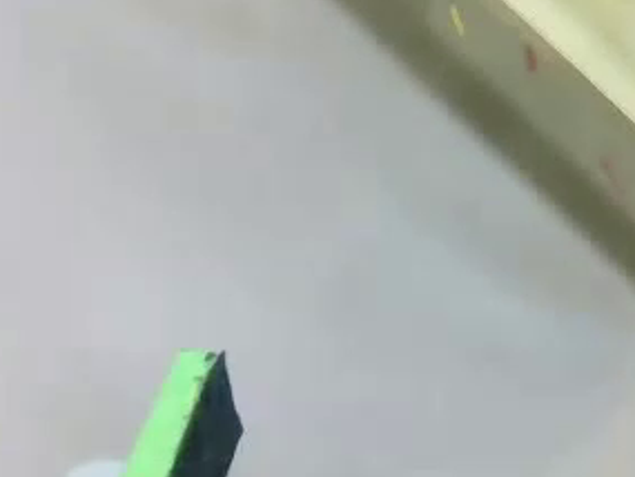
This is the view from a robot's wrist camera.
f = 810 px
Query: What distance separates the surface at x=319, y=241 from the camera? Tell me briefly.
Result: From the viewpoint of this photo, the surface at x=319, y=241 is 0.521 m away.
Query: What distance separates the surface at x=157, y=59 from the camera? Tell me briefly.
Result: From the viewpoint of this photo, the surface at x=157, y=59 is 0.534 m away.
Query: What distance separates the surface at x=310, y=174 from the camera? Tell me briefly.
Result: From the viewpoint of this photo, the surface at x=310, y=174 is 0.530 m away.
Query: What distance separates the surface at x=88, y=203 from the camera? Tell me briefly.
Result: From the viewpoint of this photo, the surface at x=88, y=203 is 0.509 m away.
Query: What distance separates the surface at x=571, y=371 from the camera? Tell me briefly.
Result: From the viewpoint of this photo, the surface at x=571, y=371 is 0.521 m away.
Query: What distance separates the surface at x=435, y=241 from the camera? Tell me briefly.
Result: From the viewpoint of this photo, the surface at x=435, y=241 is 0.530 m away.
